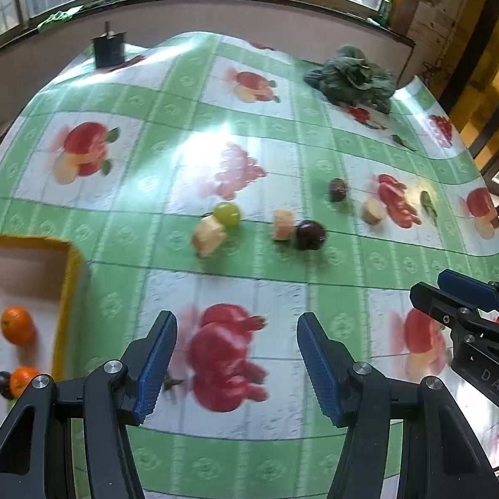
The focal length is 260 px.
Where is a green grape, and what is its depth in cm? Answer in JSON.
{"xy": [226, 212], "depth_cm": 23.1}
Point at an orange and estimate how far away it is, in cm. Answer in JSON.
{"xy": [18, 327], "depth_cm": 15.6}
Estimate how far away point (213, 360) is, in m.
0.192
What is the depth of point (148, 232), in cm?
23.9
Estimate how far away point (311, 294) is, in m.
0.223
